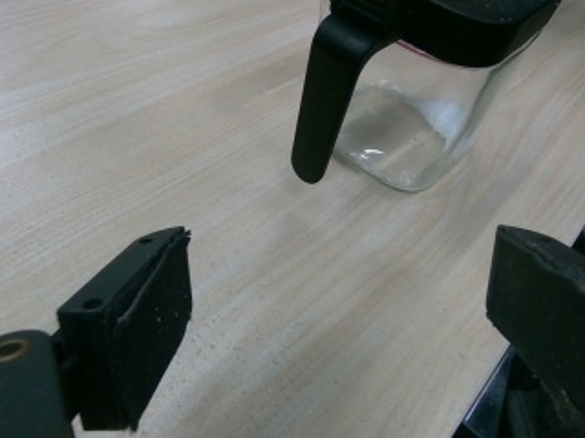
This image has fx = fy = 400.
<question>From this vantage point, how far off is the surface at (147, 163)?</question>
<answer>about 17.9 cm</answer>
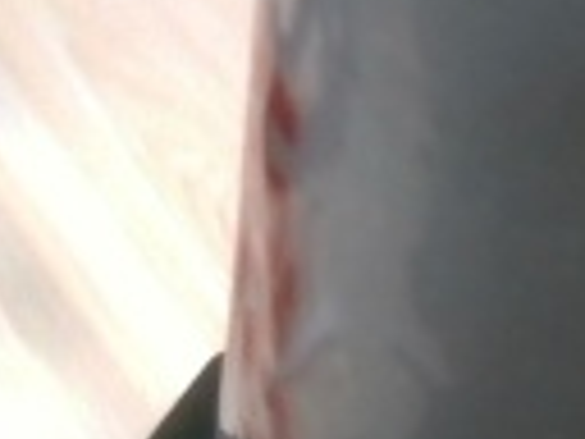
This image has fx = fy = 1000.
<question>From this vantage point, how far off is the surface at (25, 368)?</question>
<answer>about 25.9 cm</answer>
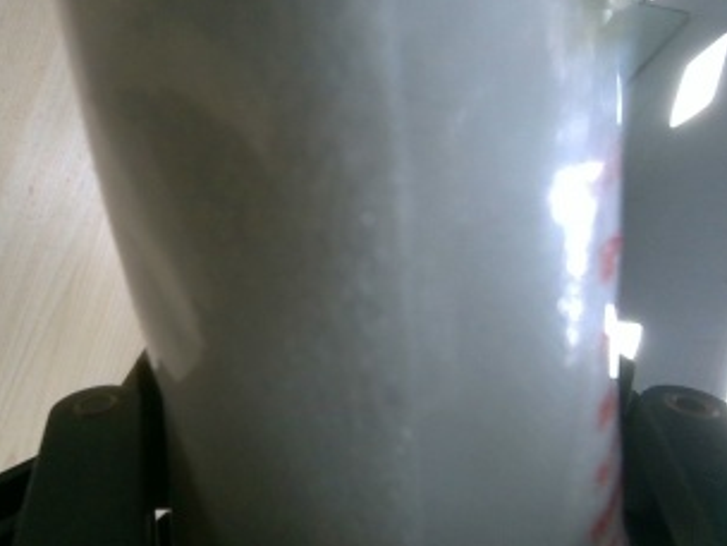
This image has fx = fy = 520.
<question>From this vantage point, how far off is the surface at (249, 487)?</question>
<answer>about 6.4 cm</answer>
